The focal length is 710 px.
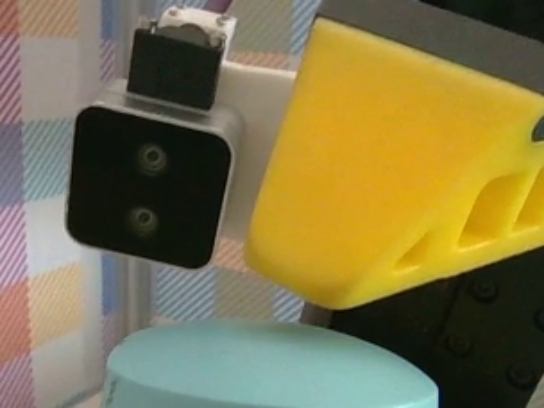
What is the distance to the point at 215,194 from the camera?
182 mm

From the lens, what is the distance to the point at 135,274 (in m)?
0.914

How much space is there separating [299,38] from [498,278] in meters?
0.662

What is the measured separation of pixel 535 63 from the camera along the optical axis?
0.099 m

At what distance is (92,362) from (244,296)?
0.728ft

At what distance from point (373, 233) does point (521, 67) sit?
0.033 m

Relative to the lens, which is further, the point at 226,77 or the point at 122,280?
the point at 122,280

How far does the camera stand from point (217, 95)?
0.187 metres

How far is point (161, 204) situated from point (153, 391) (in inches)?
4.75

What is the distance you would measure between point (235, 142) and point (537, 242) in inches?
3.63

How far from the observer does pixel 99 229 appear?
0.619 ft

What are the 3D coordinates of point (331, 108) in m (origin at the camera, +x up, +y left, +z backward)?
(0.012, -0.008, -0.090)

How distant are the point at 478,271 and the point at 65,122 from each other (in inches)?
28.27

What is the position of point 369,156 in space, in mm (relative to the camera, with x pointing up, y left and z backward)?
(6, -12, -87)

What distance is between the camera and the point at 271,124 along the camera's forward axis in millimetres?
185

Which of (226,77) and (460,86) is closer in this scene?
(460,86)

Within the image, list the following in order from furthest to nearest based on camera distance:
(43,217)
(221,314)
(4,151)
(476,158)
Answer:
(221,314), (43,217), (4,151), (476,158)

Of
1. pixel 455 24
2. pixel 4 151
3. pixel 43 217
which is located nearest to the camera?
pixel 455 24

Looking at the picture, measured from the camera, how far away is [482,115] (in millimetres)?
86

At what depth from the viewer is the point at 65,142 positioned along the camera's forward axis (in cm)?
80.9

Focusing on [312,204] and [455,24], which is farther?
[455,24]

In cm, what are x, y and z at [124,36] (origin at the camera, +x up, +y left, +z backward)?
(19.9, 17.6, -84.6)

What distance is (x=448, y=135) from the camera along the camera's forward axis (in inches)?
3.38
